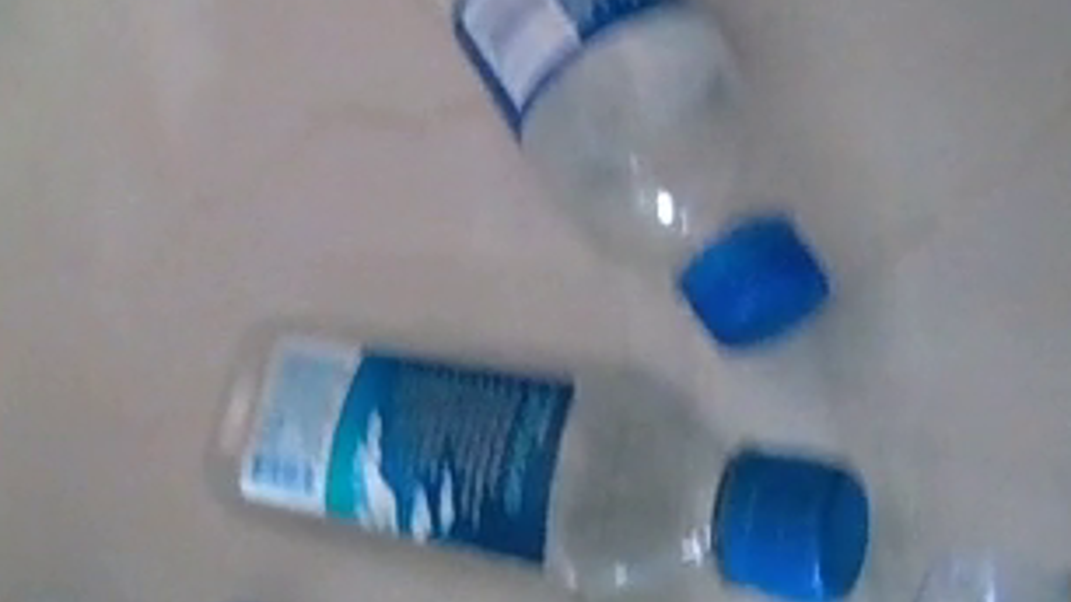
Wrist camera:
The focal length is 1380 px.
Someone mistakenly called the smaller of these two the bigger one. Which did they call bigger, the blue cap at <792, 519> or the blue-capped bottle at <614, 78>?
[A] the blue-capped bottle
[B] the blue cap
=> B
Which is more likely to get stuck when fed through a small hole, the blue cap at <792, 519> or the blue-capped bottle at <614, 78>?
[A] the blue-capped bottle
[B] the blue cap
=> A
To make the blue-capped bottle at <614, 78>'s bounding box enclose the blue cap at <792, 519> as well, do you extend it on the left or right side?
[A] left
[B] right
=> B
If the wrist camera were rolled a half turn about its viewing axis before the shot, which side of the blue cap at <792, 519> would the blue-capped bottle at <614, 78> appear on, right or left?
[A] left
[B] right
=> B
